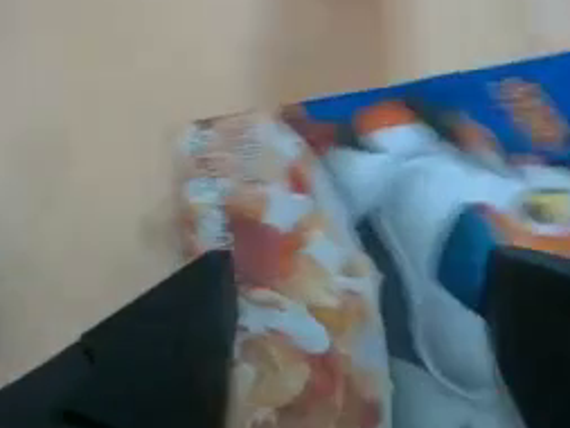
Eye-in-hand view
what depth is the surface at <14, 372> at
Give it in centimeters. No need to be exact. 14 cm.
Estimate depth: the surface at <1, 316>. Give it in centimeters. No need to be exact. 14 cm.
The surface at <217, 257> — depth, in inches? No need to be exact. 4 in.
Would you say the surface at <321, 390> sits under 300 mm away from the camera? Yes.
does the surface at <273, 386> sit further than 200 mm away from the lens No.
